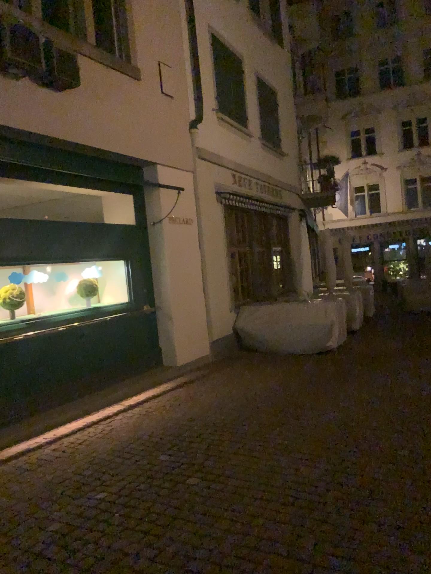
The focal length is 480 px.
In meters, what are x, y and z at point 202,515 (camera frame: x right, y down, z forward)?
(-0.08, 1.51, 3.09)

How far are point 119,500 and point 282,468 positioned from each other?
126 centimetres

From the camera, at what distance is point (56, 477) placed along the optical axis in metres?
3.79

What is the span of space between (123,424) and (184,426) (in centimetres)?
65

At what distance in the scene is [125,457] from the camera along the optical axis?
412 centimetres

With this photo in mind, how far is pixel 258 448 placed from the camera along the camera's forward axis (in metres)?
4.18

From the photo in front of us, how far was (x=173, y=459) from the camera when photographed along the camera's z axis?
13.2 ft

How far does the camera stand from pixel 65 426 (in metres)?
4.91

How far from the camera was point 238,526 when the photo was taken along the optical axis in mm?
2939

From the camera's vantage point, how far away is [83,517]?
3.16m

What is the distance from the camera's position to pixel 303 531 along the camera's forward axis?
2.86m

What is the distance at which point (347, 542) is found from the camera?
2734 mm

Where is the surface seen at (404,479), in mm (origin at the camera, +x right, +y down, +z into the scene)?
(1375, 1446, 3479)

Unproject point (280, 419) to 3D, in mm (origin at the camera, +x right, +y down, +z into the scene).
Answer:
(681, 1430, 4945)
